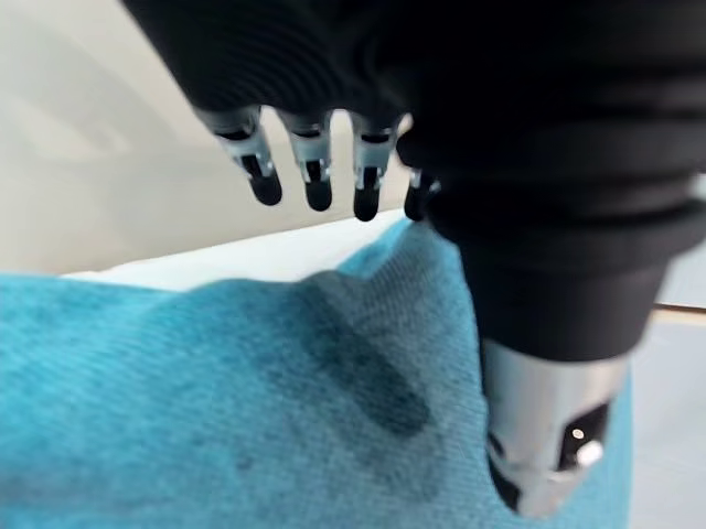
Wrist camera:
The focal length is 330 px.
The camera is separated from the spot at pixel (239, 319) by 4.6 inches.
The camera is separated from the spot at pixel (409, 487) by 4.3 inches.
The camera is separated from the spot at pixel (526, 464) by 2.8 inches.
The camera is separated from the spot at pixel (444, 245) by 5.4 inches.
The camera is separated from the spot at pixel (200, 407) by 4.3 inches.
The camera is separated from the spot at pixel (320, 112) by 3.1 inches.
